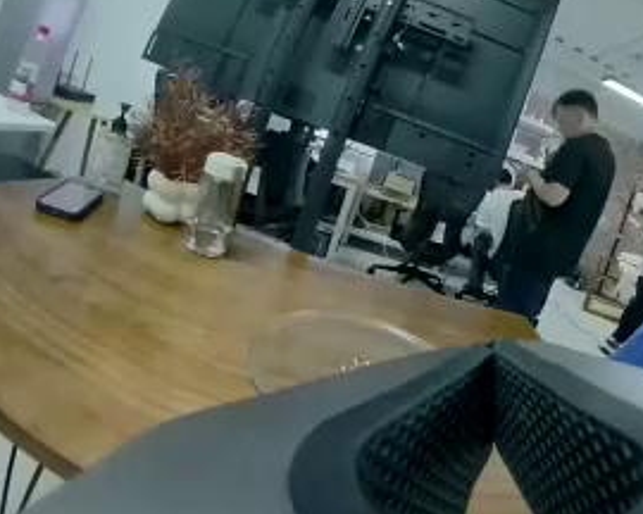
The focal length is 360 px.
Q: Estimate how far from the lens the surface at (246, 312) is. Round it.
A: 0.52 metres, roughly.
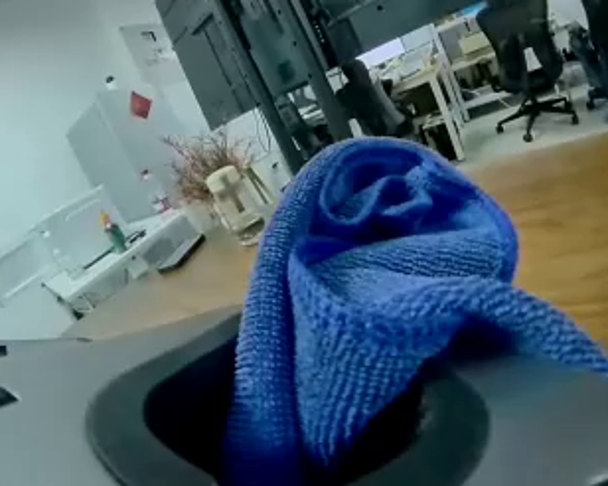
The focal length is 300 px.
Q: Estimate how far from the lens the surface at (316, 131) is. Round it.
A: 2.81 metres, roughly.
